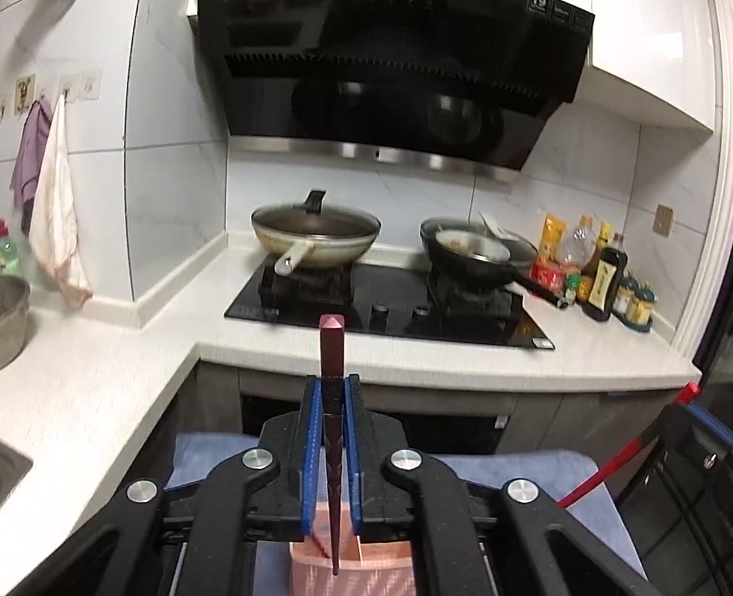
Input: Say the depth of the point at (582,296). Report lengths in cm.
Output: About 108.5 cm
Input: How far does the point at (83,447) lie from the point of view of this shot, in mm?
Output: About 379 mm
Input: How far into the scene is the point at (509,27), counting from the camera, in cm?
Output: About 62.6 cm
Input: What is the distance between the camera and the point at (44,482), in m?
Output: About 0.302 m
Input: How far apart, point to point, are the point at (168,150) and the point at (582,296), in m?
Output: About 1.242 m
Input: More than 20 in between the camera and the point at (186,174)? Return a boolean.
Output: True
